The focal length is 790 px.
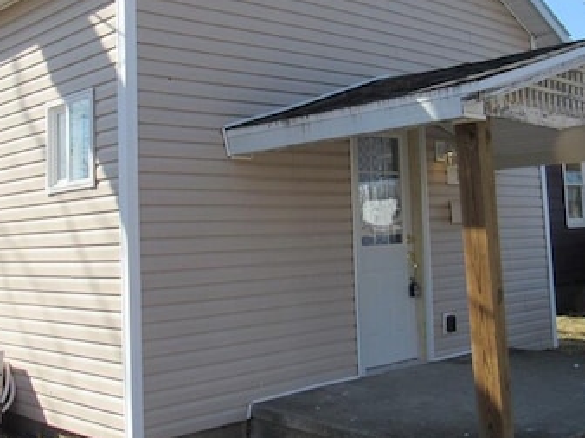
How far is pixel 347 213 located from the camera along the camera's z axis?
6802 mm

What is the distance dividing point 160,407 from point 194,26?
273cm

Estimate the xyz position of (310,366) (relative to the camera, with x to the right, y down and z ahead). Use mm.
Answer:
(140, 1171, 6419)

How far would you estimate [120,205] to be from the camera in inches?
210

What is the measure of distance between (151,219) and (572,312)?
33.1 ft

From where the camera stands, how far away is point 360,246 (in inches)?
274

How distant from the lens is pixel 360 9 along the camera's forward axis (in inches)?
286

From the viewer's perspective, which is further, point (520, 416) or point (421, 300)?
point (421, 300)

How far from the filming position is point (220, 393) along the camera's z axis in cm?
575

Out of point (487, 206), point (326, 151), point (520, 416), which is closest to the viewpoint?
point (487, 206)

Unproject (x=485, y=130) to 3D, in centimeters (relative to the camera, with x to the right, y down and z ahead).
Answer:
(113, -52, 469)

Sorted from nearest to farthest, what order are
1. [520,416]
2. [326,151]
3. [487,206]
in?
[487,206] → [520,416] → [326,151]

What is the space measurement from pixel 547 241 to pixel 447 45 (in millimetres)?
2766

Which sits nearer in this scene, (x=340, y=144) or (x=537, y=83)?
(x=537, y=83)

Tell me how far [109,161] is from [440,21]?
14.1ft

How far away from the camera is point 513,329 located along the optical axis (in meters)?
8.91

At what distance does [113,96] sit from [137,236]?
1005mm

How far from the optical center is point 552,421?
5.40m

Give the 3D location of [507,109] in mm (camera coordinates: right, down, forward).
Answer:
(1264, -645, 4683)

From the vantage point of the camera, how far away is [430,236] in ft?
25.0

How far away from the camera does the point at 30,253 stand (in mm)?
6313

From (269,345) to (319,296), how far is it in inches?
26.2
